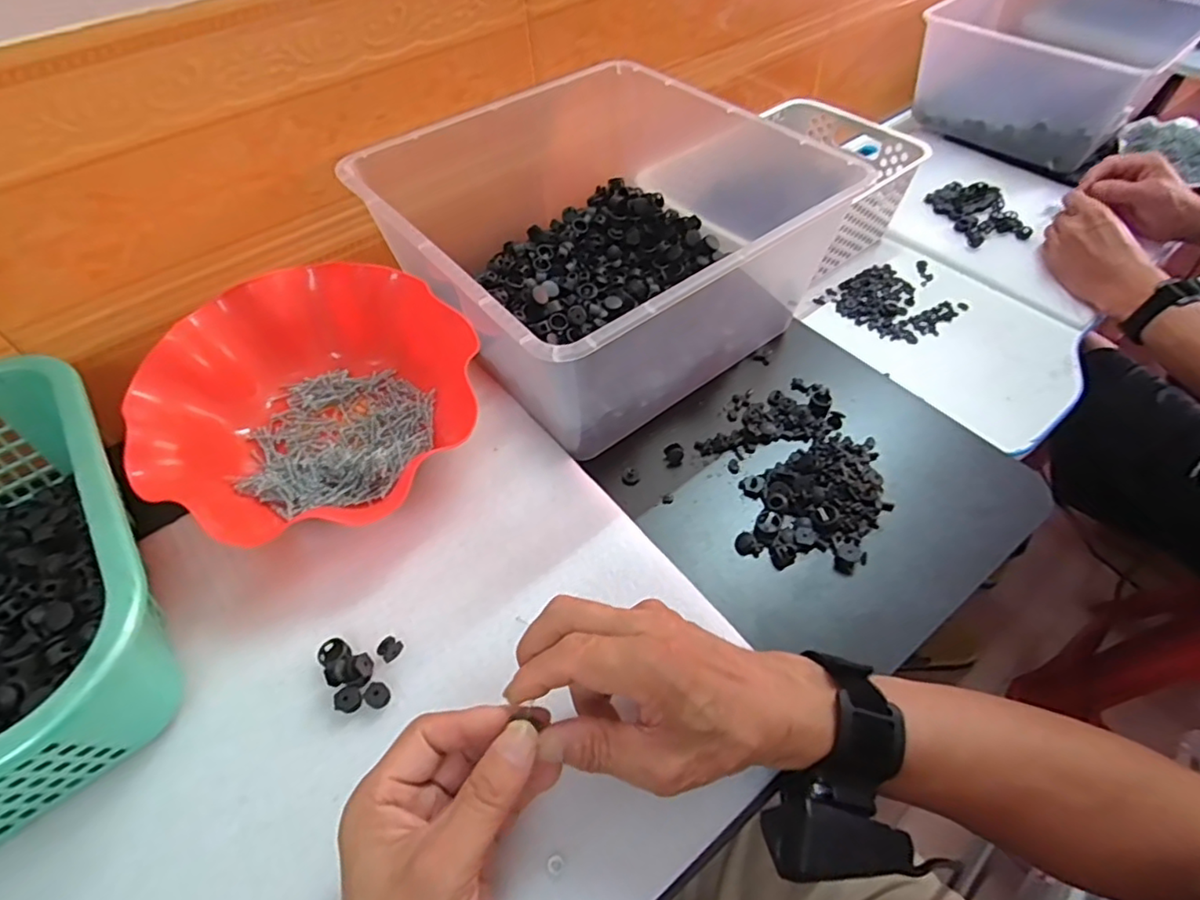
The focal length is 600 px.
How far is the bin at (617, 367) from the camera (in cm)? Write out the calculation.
Edges: (510, 395), (865, 161)
True size ≈ 35.7 cm
Size in the image = sqrt((865 - 510)^2 + (395 - 161)^2) = 425 px
Depth = focal length * true size / size in the image = 600 * 35.7 / 425 = 50.4 cm
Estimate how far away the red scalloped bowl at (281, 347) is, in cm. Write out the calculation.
Edges: (123, 404), (478, 404)
True size ≈ 25.8 cm
Size in the image = 478 - 123 = 355 px
Depth = focal length * true size / size in the image = 600 * 25.8 / 355 = 43.6 cm
